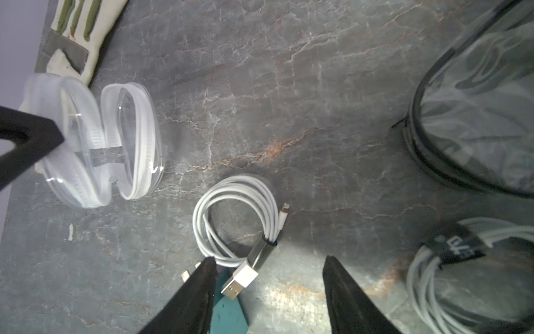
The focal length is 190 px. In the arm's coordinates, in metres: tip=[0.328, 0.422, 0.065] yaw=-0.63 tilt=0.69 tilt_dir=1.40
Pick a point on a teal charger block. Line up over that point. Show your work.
Teal charger block: pixel (229, 321)
Spot straight below the gripper: (292, 243)
Error right in the image ~ -0.041 m
Error up in the image ~ -0.049 m
Image right, in the arm's axes = (cos(yaw), sin(yaw)) = (cos(-0.63), sin(-0.63)) = (0.808, -0.589)
Image up, in the arm's axes = (-sin(yaw), cos(yaw)) = (0.589, 0.808)
Move = error right * image right + error up * image up = -0.041 * (0.808, -0.589) + (-0.049) * (0.589, 0.808) = (-0.062, -0.015) m
Target = tip + move = (0.328, 0.422) + (-0.062, -0.015) = (0.266, 0.407) m
Length of the move = sqrt((-0.062)**2 + (-0.015)**2) = 0.064 m
Lined up already (within 0.02 m)? 0.064 >= 0.02, so no
